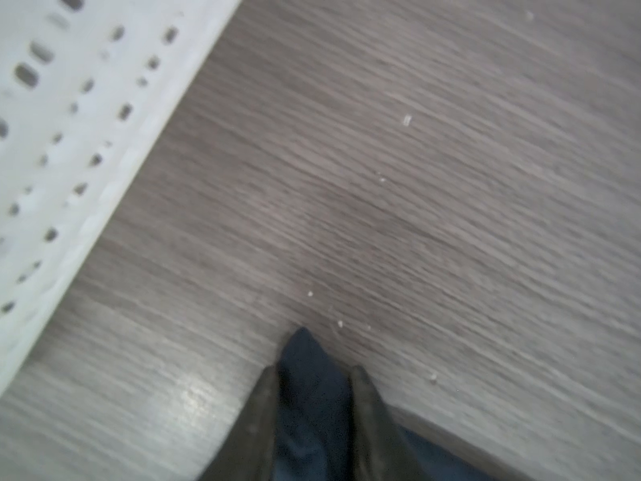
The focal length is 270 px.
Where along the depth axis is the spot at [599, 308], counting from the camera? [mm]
103
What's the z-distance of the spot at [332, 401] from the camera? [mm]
90
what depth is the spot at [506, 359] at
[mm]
102
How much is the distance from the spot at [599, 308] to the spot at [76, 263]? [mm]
189
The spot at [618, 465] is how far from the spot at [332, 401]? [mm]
108
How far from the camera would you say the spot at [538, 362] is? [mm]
103
